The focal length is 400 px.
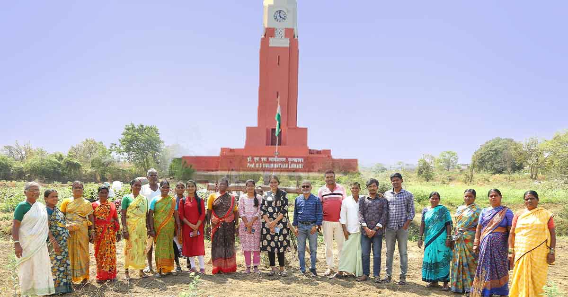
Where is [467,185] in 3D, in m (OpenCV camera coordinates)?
(10.22, 2.07, 22.50)

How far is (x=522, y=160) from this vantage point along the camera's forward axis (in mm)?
28516

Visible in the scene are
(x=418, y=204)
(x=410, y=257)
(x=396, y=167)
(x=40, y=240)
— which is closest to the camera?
(x=40, y=240)

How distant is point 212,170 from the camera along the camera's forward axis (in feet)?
74.6

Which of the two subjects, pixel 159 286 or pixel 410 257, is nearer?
pixel 159 286

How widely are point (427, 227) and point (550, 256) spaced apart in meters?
1.30

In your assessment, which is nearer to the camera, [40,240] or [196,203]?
[40,240]

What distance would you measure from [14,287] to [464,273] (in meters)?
4.82

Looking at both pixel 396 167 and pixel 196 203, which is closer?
pixel 196 203

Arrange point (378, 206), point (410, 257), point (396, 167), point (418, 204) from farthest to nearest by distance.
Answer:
point (396, 167), point (418, 204), point (410, 257), point (378, 206)

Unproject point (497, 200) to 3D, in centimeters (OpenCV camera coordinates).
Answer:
(233, 57, 443)

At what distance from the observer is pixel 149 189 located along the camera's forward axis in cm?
546

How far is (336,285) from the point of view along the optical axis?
4.85 metres

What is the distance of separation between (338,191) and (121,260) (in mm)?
3455

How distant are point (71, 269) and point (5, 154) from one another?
1382 inches

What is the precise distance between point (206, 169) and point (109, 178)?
8.45 metres

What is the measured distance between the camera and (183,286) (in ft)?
15.3

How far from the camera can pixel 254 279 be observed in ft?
16.7

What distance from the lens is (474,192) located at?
464 centimetres

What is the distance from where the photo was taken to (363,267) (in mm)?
5125

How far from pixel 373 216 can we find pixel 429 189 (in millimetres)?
13061

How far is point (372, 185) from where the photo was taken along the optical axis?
499cm

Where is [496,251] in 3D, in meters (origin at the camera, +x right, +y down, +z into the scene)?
(2.29, 1.11, 4.36)
